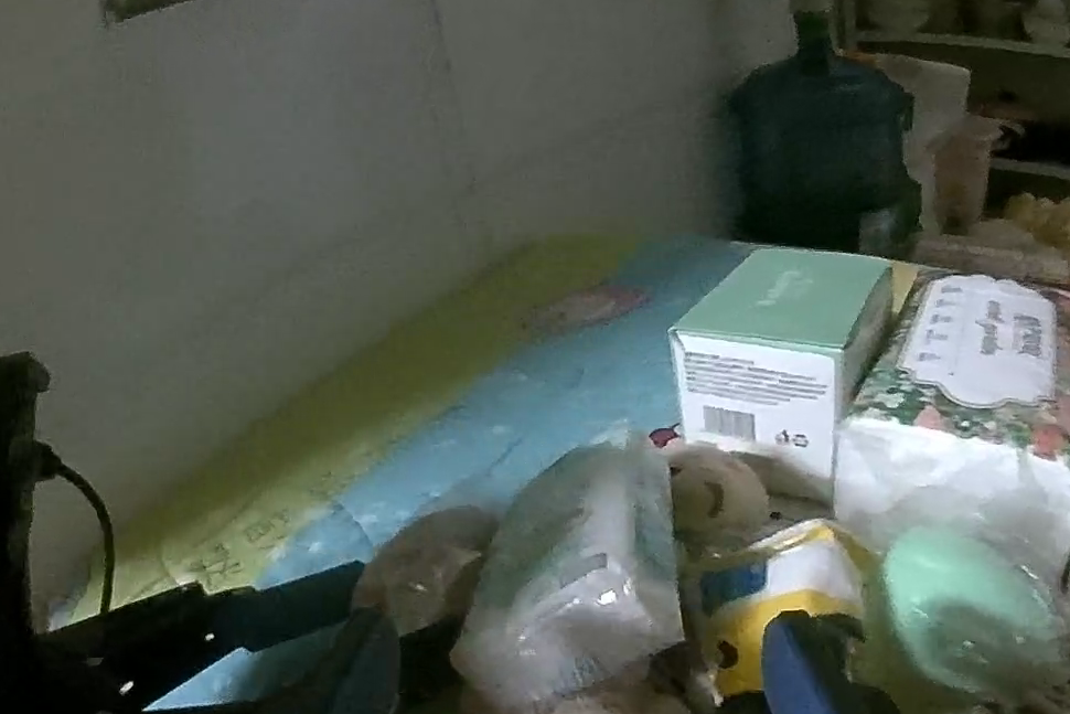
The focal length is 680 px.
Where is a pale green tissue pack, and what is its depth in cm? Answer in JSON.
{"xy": [774, 351], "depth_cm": 22.3}
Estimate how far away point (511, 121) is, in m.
0.543
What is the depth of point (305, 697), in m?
0.085
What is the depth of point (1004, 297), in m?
0.239
